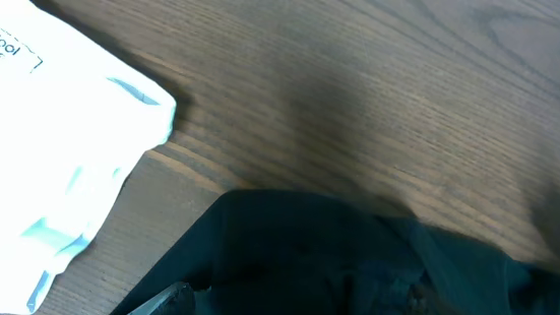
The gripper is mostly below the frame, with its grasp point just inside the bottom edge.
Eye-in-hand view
**Tell me the gap between the fingertips and the dark fabric at (331, 284). Report lengths in inches.**
The distance from the fingertips to the dark fabric at (331, 284) is 5.1 inches.

